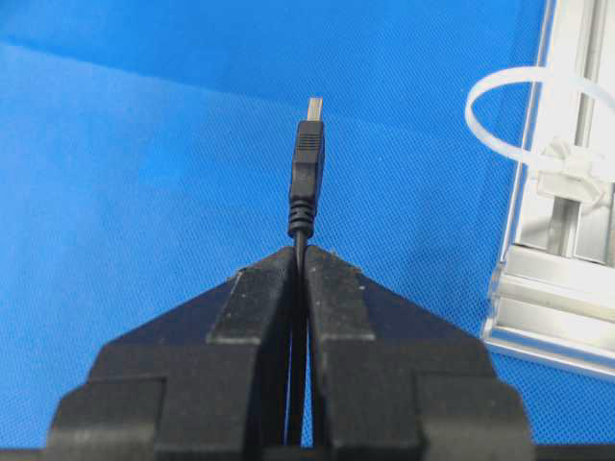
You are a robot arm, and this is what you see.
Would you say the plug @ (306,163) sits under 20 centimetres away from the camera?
yes
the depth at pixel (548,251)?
20.4 centimetres
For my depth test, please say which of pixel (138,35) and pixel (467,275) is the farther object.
pixel (138,35)
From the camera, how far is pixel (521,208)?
20.7 centimetres
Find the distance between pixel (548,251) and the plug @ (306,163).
9.3 centimetres
